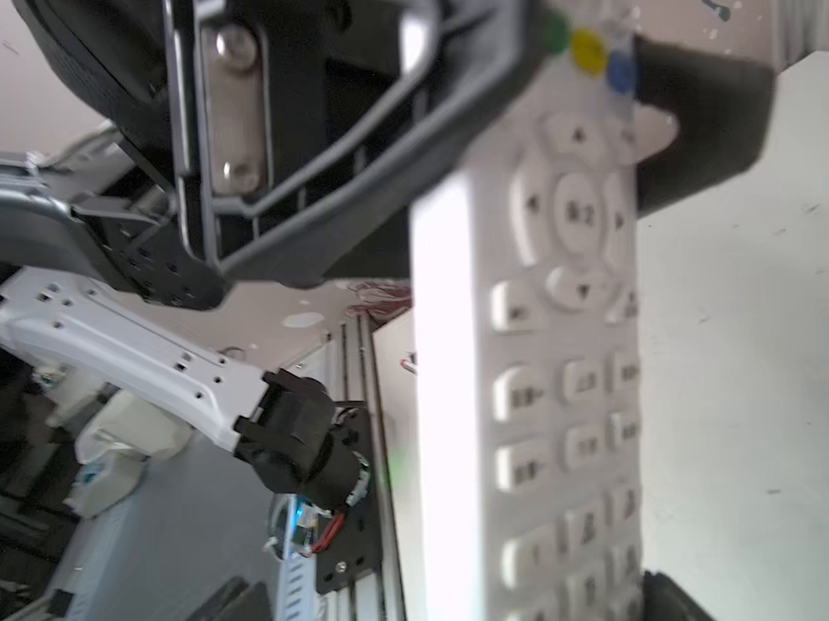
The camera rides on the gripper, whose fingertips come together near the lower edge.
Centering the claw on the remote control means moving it 1.2 centimetres to the right and 7.4 centimetres up.
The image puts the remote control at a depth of 6.2 centimetres.
